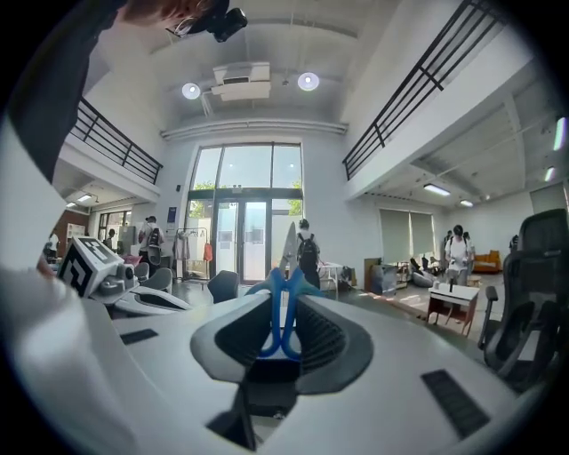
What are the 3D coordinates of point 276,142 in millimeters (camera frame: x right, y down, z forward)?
(-360, -2958, 4231)

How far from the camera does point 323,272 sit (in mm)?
2855

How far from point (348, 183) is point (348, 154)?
984mm

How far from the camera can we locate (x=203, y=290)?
277.1 centimetres

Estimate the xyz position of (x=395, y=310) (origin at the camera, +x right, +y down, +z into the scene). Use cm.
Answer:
(207.9, 160.2, 188.6)

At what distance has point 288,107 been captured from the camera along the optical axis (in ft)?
12.90

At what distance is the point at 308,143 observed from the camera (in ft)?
13.10

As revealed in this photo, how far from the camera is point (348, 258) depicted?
3.60m

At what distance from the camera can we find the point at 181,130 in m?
3.21

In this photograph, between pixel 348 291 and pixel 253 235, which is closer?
pixel 348 291

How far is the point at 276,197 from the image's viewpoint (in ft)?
12.98

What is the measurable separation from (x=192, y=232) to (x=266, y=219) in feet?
7.23

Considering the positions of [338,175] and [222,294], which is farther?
[338,175]

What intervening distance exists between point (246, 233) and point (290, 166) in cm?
254.7

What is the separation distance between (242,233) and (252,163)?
2.32m

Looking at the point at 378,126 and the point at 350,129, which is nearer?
the point at 378,126

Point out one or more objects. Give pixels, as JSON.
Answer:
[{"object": "scissors", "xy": [275, 315]}]

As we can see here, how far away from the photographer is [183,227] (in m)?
3.46
